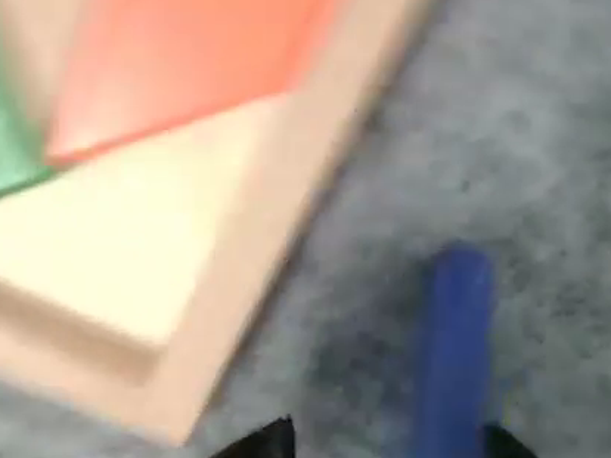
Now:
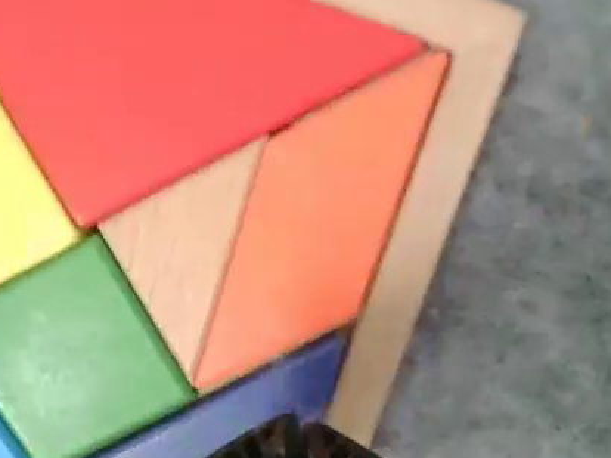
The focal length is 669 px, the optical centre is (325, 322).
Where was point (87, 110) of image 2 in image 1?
out of view
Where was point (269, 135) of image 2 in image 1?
out of view
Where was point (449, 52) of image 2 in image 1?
out of view
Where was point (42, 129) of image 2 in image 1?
out of view
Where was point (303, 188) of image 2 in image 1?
out of view
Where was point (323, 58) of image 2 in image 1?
out of view
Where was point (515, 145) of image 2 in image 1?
out of view
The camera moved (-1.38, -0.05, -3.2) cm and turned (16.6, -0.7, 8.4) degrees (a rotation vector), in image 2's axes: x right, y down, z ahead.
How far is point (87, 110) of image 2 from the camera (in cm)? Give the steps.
Match in image 1: out of view, so can't triangulate
Depth ≈ 11.6 cm
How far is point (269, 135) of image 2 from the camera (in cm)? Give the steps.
Match in image 1: out of view, so can't triangulate
Depth ≈ 11.7 cm
